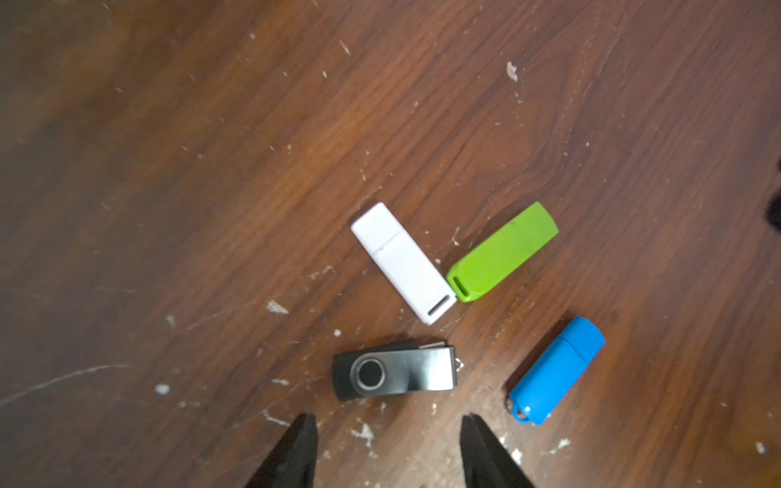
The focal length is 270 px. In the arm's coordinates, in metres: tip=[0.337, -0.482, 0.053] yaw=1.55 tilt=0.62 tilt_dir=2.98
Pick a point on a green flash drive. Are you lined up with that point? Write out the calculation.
Green flash drive: pixel (527, 232)
Where the gripper would land if it went straight down: (386, 397)
Error right in the picture ≈ 0.068 m
Error up in the picture ≈ 0.066 m
Picture right, in the arm's axes = (cos(yaw), sin(yaw)) = (cos(1.55), sin(1.55)) = (0.021, 1.000)
Picture up, in the arm's axes = (-sin(yaw), cos(yaw)) = (-1.000, 0.021)
Move = error right · picture right + error up · picture up = 0.068 · (0.021, 1.000) + 0.066 · (-1.000, 0.021) = (-0.065, 0.069) m
Goal = tip + move = (0.337, -0.482) + (-0.065, 0.069) = (0.272, -0.413) m
Length of the move = √((-0.065)² + 0.069²) = 0.095 m
Lined up (within 0.02 m)? 0.095 ≥ 0.02, so no
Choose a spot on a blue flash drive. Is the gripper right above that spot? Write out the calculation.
Blue flash drive: pixel (562, 363)
Where the gripper would land if it went straight down: (386, 397)
Error right in the picture ≈ 0.083 m
Error up in the picture ≈ 0.010 m
Picture right, in the arm's axes = (cos(yaw), sin(yaw)) = (cos(1.55), sin(1.55)) = (0.021, 1.000)
Picture up, in the arm's axes = (-sin(yaw), cos(yaw)) = (-1.000, 0.021)
Move = error right · picture right + error up · picture up = 0.083 · (0.021, 1.000) + 0.010 · (-1.000, 0.021) = (-0.008, 0.083) m
Goal = tip + move = (0.337, -0.482) + (-0.008, 0.083) = (0.329, -0.399) m
Length of the move = √((-0.008)² + 0.083²) = 0.083 m
Lined up (within 0.02 m)? 0.083 ≥ 0.02, so no
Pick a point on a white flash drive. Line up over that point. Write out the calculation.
White flash drive: pixel (397, 255)
Where the gripper would land if it went straight down: (386, 397)
Error right in the picture ≈ 0.005 m
Error up in the picture ≈ 0.055 m
Picture right, in the arm's axes = (cos(yaw), sin(yaw)) = (cos(1.55), sin(1.55)) = (0.021, 1.000)
Picture up, in the arm's axes = (-sin(yaw), cos(yaw)) = (-1.000, 0.021)
Move = error right · picture right + error up · picture up = 0.005 · (0.021, 1.000) + 0.055 · (-1.000, 0.021) = (-0.055, 0.006) m
Goal = tip + move = (0.337, -0.482) + (-0.055, 0.006) = (0.282, -0.476) m
Length of the move = √((-0.055)² + 0.006²) = 0.055 m
Already lined up (within 0.02 m)? 0.055 ≥ 0.02, so no
